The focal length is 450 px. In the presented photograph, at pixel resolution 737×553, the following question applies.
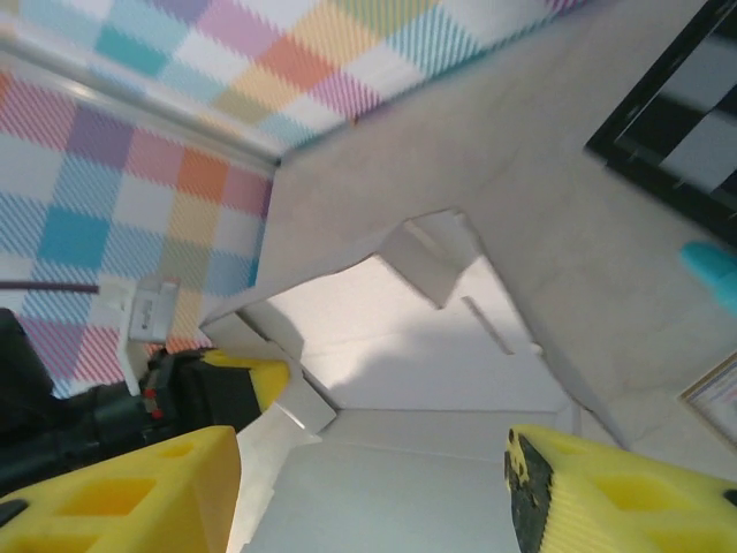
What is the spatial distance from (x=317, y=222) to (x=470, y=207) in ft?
0.990

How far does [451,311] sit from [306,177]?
62.1cm

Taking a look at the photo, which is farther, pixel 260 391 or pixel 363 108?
pixel 363 108

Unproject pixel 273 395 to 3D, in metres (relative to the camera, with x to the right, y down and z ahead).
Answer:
(-0.066, 0.087, 0.334)

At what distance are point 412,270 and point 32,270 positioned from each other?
72.4 centimetres

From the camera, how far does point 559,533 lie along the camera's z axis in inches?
2.73

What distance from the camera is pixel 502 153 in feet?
1.551

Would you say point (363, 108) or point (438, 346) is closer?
point (438, 346)

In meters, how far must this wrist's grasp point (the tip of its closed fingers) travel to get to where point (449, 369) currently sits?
0.161

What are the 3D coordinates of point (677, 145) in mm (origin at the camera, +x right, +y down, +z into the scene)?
(215, -91, 306)

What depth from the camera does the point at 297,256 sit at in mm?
750

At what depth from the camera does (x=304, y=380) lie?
352 millimetres

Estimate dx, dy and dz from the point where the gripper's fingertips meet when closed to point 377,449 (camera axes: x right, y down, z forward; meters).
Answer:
(0.008, 0.080, 0.209)

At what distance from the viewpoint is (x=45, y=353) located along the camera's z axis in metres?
0.685

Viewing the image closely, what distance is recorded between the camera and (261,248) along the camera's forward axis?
0.858m

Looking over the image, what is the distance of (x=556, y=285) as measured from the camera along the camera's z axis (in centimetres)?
39.5

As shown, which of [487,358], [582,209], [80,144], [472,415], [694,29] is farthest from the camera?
[80,144]

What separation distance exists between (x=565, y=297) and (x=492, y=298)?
22.7 cm

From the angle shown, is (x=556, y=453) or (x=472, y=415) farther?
(x=472, y=415)

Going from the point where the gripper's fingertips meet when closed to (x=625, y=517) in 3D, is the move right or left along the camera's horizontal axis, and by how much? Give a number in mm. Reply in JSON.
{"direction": "right", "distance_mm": 33}

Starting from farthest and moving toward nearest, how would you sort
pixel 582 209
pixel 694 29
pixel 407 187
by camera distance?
pixel 407 187 → pixel 582 209 → pixel 694 29

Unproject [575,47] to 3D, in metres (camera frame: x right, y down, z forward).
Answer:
(0.205, -0.222, 0.433)

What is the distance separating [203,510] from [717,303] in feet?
1.154

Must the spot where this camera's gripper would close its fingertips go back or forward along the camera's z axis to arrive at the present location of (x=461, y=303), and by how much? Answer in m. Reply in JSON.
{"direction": "forward", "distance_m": 0.111}

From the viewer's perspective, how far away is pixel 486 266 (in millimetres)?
180

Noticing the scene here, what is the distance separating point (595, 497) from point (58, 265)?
817 mm

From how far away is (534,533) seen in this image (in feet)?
0.259
